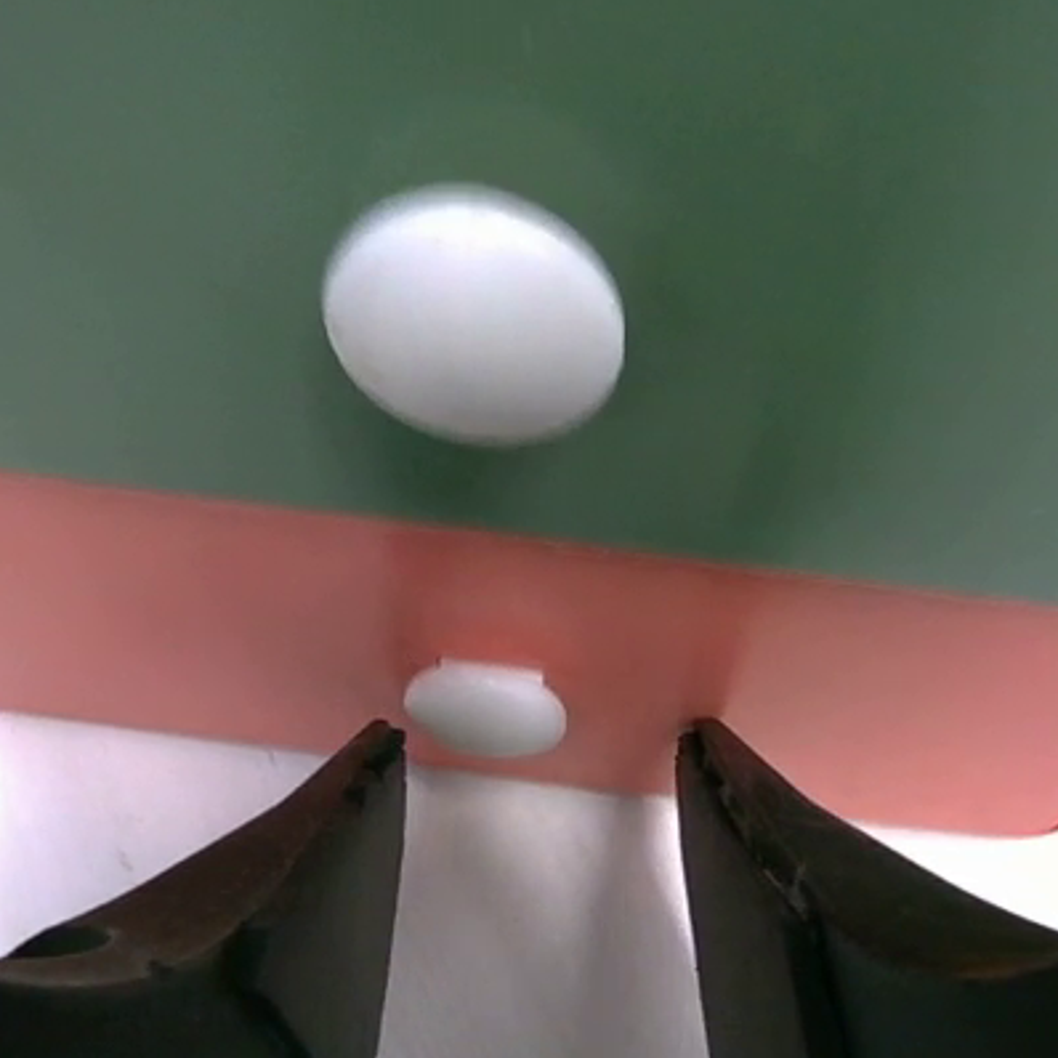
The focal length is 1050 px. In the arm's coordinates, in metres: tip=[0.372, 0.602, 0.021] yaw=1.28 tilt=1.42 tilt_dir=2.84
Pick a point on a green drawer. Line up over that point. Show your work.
Green drawer: at (966, 256)
Spot straight below the gripper: (538, 745)
Error right in the image ≈ 0.023 m
Error up in the image ≈ -0.009 m, after correcting for the viewing angle (in raw pixels, the point is above the landing spot)
Image right, in the arm's axes = (cos(yaw), sin(yaw)) = (cos(1.28), sin(1.28)) = (0.287, 0.958)
Image up, in the arm's axes = (-sin(yaw), cos(yaw)) = (-0.958, 0.287)
Move = error right × image right + error up × image up = 0.023 × (0.287, 0.958) + (-0.009) × (-0.958, 0.287) = (0.015, 0.019) m
New position = tip + move = (0.372, 0.602) + (0.015, 0.019) = (0.387, 0.621) m
Distance to move = √(0.015² + 0.019²) = 0.024 m
Lined up already (within 0.02 m)? 0.024 ≥ 0.02, so no
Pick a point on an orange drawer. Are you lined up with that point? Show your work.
Orange drawer: at (89, 615)
Spot straight below the gripper: (538, 745)
Error right in the image ≈ -0.057 m
Error up in the image ≈ 0.007 m
Image right, in the arm's axes = (cos(yaw), sin(yaw)) = (cos(1.28), sin(1.28)) = (0.287, 0.958)
Image up, in the arm's axes = (-sin(yaw), cos(yaw)) = (-0.958, 0.287)
Move = error right × image right + error up × image up = -0.057 × (0.287, 0.958) + 0.007 × (-0.958, 0.287) = (-0.023, -0.053) m
New position = tip + move = (0.372, 0.602) + (-0.023, -0.053) = (0.349, 0.549) m
Distance to move = √((-0.023)² + (-0.053)²) = 0.058 m
Lined up (within 0.02 m)? 0.058 ≥ 0.02, so no
